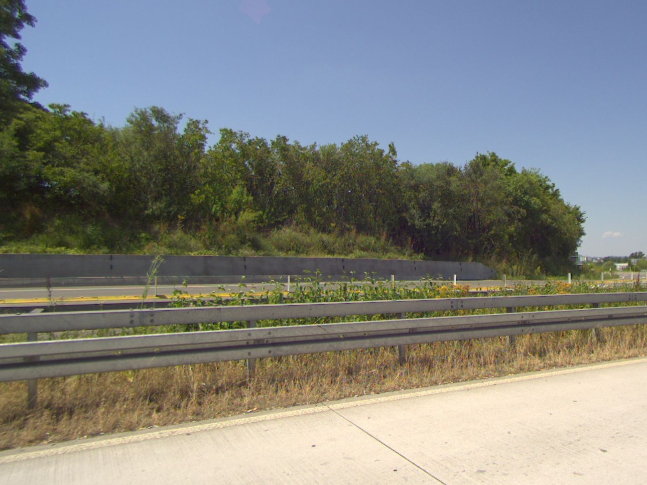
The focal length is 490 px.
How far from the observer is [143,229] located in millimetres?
21435

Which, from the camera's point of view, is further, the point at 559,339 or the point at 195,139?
the point at 195,139

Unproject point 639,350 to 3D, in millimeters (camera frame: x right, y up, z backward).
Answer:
(4995, -1639, -7227)

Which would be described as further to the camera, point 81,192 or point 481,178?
point 481,178

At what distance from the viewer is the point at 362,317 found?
7.10 metres

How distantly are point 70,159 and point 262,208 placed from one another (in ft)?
26.9

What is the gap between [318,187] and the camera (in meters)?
28.2

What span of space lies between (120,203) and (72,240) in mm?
2975

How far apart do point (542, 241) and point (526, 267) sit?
14.0 m

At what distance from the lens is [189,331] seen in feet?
20.9

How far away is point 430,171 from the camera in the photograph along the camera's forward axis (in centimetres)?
3002

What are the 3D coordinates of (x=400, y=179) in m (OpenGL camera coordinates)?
(4.75, 3.72, -29.89)

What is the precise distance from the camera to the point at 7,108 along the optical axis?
68.0ft

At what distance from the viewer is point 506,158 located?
41.3 m

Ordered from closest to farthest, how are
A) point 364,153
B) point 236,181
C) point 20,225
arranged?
point 20,225
point 236,181
point 364,153

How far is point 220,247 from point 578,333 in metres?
16.2

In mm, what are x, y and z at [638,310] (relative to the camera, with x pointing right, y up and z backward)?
(5520, -1148, -8030)

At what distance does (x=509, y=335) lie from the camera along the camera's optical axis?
281 inches

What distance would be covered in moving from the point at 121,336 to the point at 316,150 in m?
23.5

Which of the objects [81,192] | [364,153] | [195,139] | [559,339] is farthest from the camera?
[364,153]

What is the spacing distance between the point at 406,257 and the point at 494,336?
19.4 metres

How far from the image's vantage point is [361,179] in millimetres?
30685

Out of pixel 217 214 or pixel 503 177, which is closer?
pixel 217 214
